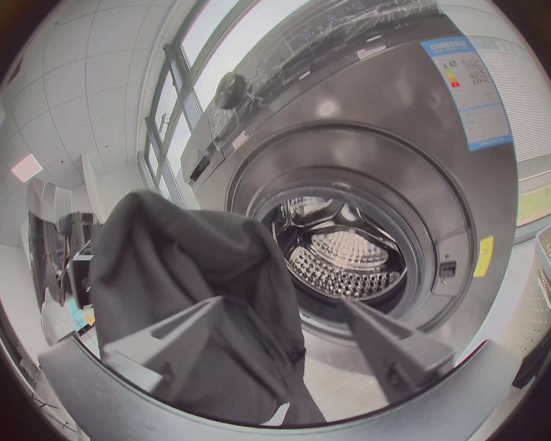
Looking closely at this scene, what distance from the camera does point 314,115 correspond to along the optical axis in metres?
0.14

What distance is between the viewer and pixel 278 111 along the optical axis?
0.16 m

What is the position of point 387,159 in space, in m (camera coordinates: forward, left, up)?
(0.123, -0.112, 0.061)

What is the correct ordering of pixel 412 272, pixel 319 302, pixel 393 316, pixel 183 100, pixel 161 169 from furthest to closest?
pixel 161 169 → pixel 183 100 → pixel 319 302 → pixel 393 316 → pixel 412 272

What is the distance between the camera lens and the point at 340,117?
128mm

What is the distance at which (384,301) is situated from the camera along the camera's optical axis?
0.24 metres

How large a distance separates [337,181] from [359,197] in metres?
0.03

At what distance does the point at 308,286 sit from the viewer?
1.268 feet

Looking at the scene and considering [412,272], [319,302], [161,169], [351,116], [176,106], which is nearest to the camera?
[351,116]

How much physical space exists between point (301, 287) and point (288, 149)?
13.42 inches

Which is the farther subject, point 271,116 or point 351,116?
point 271,116

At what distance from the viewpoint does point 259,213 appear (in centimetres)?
26.7

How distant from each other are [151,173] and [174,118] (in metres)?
2.04

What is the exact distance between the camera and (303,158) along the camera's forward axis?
0.18 metres

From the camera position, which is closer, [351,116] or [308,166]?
[351,116]

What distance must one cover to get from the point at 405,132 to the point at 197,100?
5.732ft

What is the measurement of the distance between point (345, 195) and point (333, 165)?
37 mm

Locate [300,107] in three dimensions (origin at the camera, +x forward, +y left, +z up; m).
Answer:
(0.143, -0.028, 0.127)

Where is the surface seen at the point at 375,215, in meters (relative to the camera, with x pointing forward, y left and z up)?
(0.153, -0.114, 0.006)

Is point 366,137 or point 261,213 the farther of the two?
point 261,213

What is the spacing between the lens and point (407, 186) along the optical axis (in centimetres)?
12.3

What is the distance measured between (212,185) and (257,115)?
188mm

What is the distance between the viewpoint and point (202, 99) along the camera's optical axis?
3.631 feet
